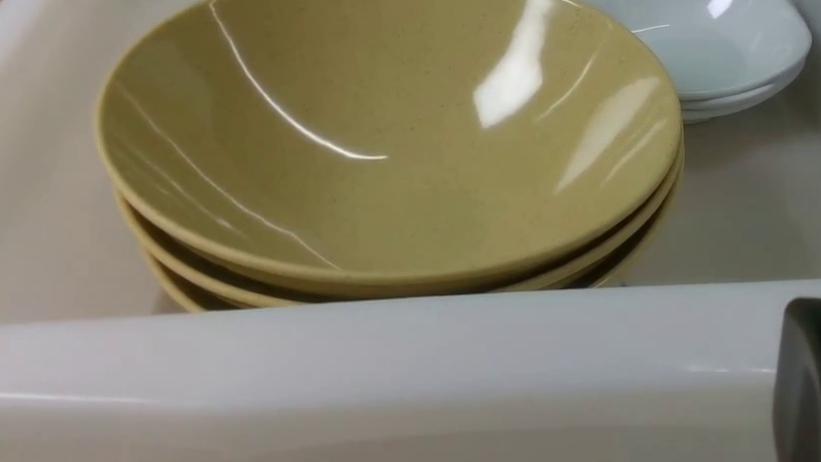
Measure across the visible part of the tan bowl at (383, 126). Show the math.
Actual size ~ 21.3 cm
Opposite edges: (99, 145), (679, 113)
Size in pixels = sqrt((679 - 99)**2 + (145 - 113)**2) = 581 px
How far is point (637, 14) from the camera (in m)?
0.541
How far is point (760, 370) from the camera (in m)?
0.214
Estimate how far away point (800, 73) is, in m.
0.529
